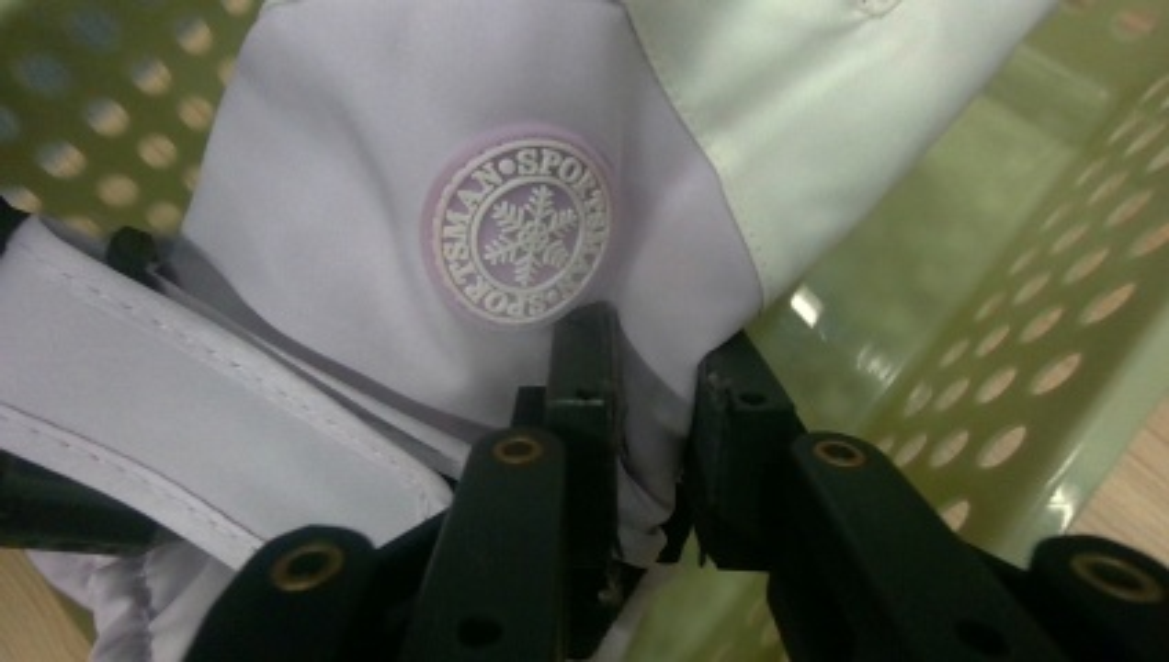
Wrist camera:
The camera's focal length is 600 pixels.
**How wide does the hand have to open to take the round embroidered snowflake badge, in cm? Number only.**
2.6

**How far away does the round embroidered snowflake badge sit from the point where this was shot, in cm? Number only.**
8.4

